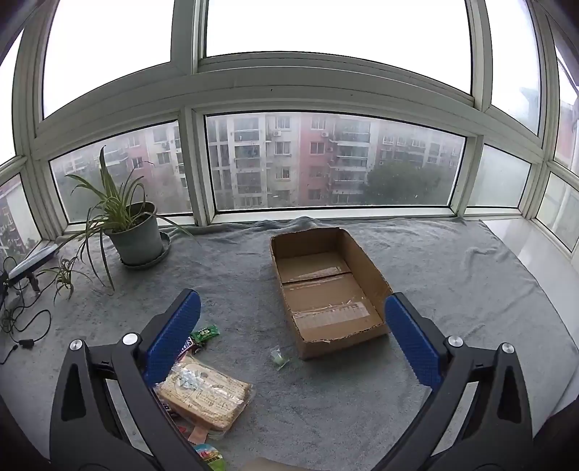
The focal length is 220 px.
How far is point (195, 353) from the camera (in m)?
0.298
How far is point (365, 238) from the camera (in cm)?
58.0
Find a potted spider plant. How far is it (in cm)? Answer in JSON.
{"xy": [129, 223], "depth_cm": 43.5}
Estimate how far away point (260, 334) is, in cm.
34.1
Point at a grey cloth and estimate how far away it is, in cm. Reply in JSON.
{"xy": [334, 412], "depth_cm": 22.5}
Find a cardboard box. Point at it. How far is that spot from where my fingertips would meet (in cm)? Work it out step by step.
Where the fingertips would meet: at (292, 290), depth ≈ 12.9 cm
Cardboard box: at (334, 291), depth ≈ 42.0 cm
Forward = object depth − fingertip depth = 42.0 − 12.9 = 29.1 cm
Right of the fingertips ≈ 8.5 cm
Down from the fingertips ≈ 8.7 cm
Straight-line distance = √(forward² + right² + down²) = √(29.1² + 8.5² + 8.7²) = 31.5 cm
